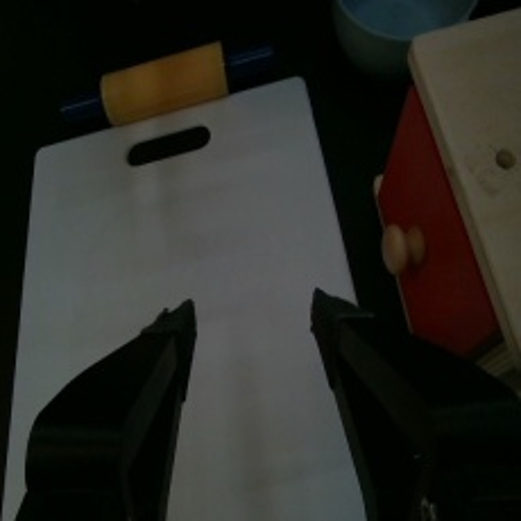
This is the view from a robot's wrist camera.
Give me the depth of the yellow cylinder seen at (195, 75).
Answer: The depth is 30.8 cm.
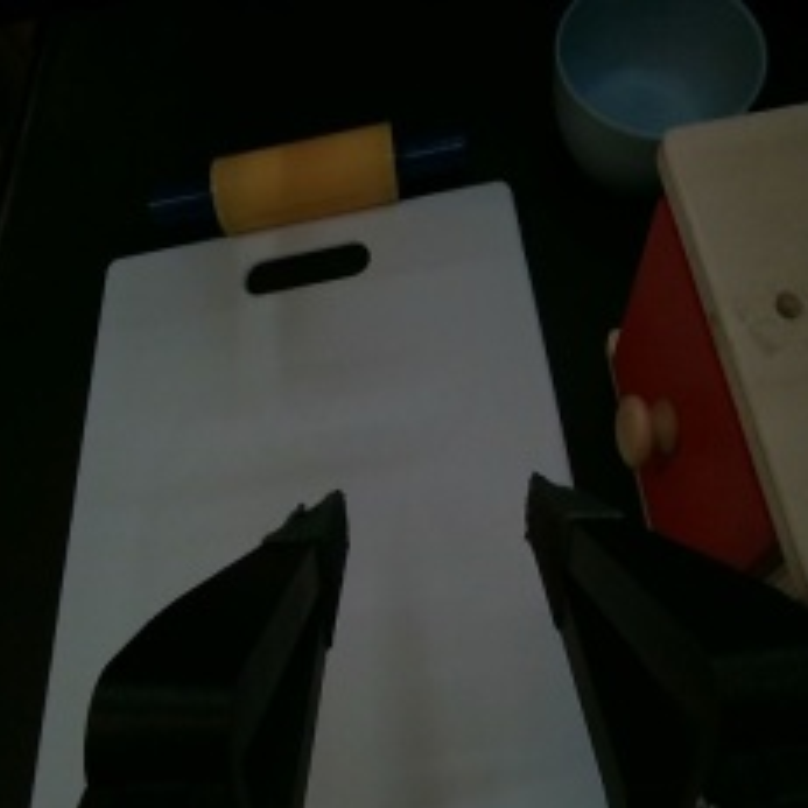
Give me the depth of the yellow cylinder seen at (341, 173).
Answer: The depth is 32.5 cm.
